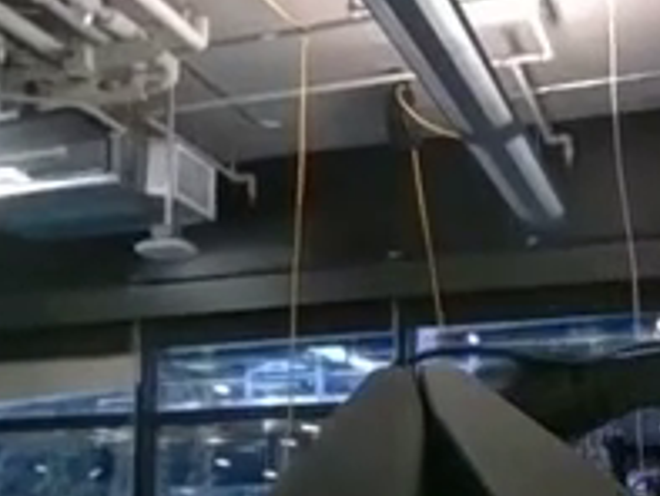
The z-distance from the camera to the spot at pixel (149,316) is 5.42 m.
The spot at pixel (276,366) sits 5.18 m from the camera.
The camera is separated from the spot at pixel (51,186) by 5.06 m.
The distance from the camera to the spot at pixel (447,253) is 5.06 m.
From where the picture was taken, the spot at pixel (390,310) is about 5.09 m away.
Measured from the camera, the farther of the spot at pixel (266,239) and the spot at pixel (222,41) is the spot at pixel (266,239).
